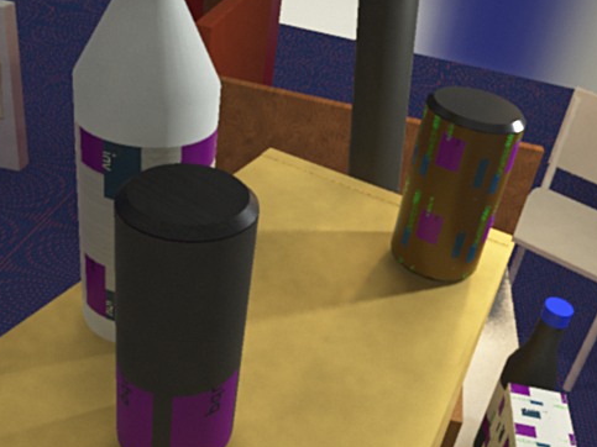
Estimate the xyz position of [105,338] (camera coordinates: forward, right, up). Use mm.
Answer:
(380, -103, -62)

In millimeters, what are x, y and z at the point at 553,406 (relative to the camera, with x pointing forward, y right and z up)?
(657, 258, -187)

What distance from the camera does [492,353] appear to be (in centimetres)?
94.9

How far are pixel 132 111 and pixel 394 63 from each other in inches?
12.55

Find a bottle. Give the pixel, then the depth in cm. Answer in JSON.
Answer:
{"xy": [137, 101], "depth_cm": 30.2}

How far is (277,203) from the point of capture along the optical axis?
1.712 ft

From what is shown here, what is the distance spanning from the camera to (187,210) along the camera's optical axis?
0.250 m

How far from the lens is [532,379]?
0.700m

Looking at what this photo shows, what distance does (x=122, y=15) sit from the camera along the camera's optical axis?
0.981 feet

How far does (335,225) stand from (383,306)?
0.095m

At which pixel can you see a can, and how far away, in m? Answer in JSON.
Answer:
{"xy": [181, 310], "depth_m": 0.259}

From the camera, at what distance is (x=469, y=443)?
0.806 metres

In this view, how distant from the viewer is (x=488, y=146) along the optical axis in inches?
15.78

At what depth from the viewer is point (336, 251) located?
47.8 cm

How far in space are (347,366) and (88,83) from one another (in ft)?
0.657
